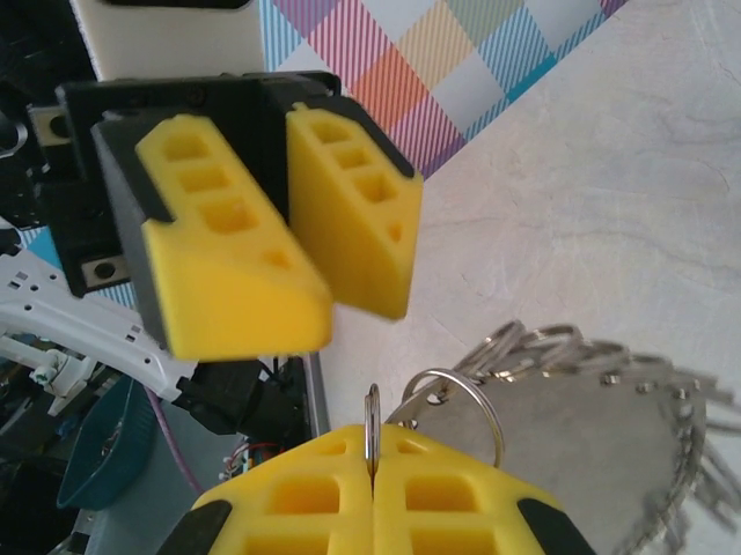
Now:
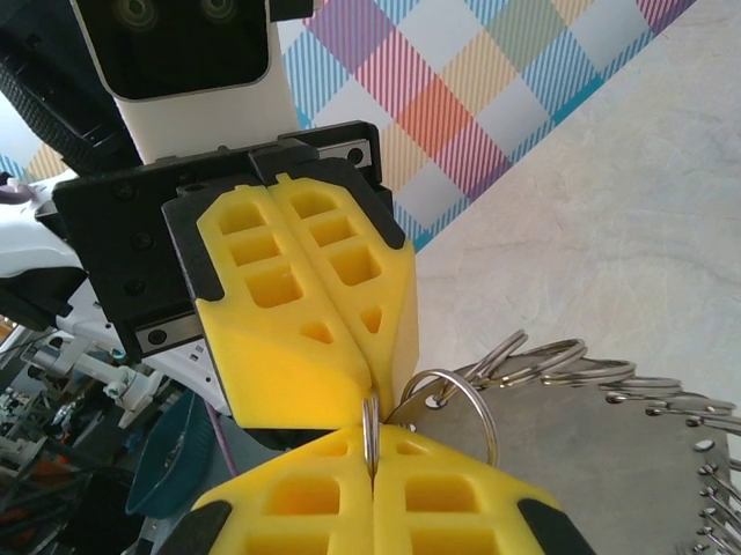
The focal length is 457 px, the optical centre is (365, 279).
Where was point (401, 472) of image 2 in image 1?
on the gripper
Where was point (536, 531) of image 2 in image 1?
on the gripper
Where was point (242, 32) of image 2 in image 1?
moved
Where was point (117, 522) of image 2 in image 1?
[48, 514]
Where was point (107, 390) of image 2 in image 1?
[34, 375]
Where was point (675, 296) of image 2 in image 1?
[628, 273]
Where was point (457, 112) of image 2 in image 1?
[413, 85]
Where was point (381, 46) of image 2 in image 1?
[336, 9]
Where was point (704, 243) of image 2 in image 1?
[655, 221]
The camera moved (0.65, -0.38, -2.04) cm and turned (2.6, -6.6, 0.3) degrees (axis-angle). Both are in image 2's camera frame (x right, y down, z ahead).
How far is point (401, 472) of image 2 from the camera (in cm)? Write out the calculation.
In image 1: it moves with the camera, so can't triangulate
Depth ≈ 7.1 cm
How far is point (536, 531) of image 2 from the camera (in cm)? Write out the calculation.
In image 1: it moves with the camera, so can't triangulate
Depth ≈ 5.6 cm
